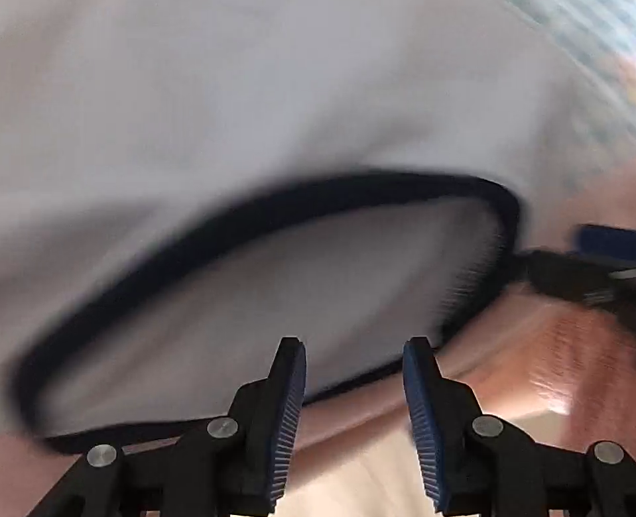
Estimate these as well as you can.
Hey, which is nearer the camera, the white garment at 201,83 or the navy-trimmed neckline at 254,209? the navy-trimmed neckline
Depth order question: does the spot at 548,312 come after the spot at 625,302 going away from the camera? yes
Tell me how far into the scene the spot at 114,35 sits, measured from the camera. around 15.6 centimeters
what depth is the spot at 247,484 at around 6.7 centimeters
